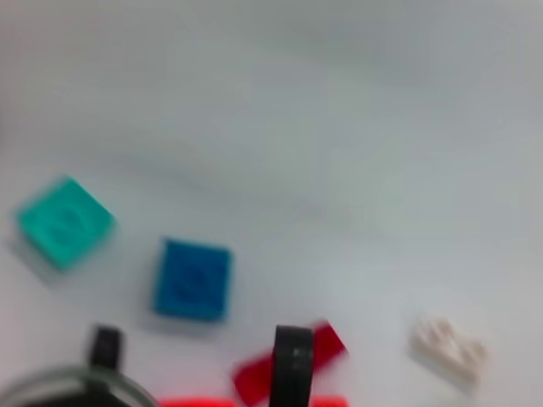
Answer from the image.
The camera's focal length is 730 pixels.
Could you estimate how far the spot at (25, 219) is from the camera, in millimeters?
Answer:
around 320 millimeters
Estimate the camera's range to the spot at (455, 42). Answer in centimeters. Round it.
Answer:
around 43 centimeters
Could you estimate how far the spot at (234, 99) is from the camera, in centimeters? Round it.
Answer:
around 39 centimeters
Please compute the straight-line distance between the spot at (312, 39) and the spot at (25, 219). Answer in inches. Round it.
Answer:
around 8 inches
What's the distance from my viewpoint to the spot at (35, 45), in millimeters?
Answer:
around 385 millimeters
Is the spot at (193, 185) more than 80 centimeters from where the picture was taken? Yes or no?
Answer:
no
